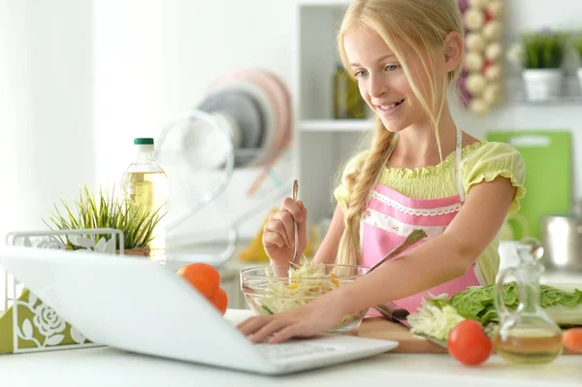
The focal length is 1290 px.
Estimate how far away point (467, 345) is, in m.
1.793
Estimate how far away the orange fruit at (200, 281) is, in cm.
197.7
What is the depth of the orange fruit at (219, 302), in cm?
204.6
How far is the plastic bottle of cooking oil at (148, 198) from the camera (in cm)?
213.1
